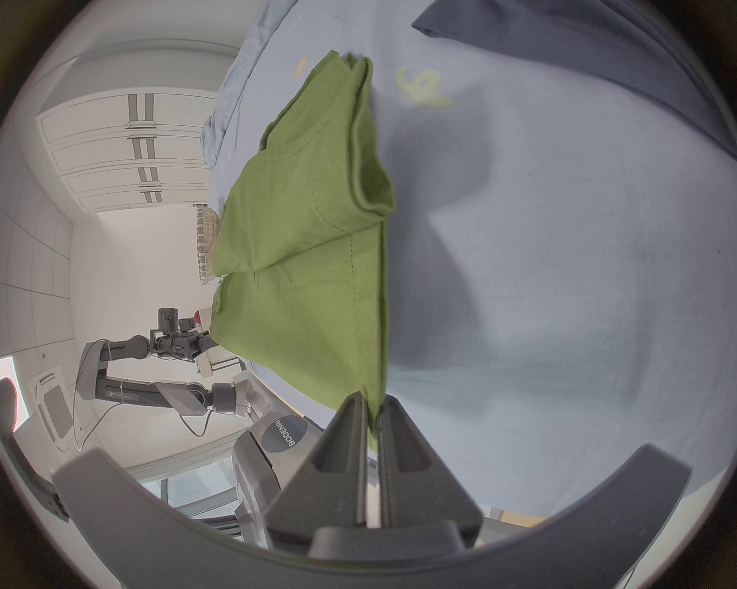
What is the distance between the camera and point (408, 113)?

Approx. 8.5 cm

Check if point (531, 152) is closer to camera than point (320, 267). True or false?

True

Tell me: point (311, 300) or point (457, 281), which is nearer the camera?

Point (457, 281)

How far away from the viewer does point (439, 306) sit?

Approx. 9.8 cm

